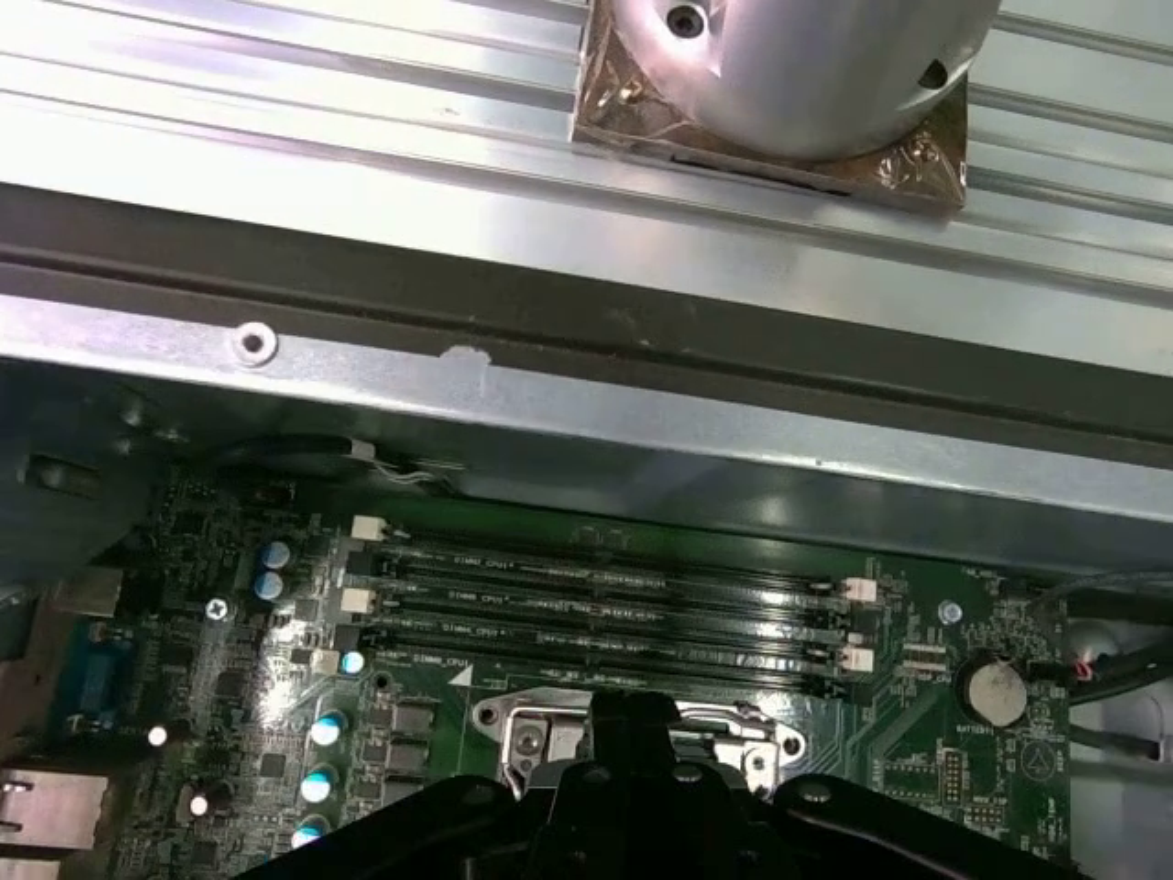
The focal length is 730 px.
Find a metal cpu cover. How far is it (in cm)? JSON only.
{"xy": [539, 725], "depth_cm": 21.2}
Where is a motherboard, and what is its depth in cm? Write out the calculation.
Pixel: (312, 659)
Edges: (66, 676), (1052, 676)
Apparent size = 1052 − 66 = 986 px
True size ≈ 29.7 cm
Depth = focal length × true size ÷ apparent size = 730 × 29.7 ÷ 986 = 22.0 cm
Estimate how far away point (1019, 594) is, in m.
0.244
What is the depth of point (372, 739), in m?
0.210
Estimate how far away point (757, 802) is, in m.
0.110
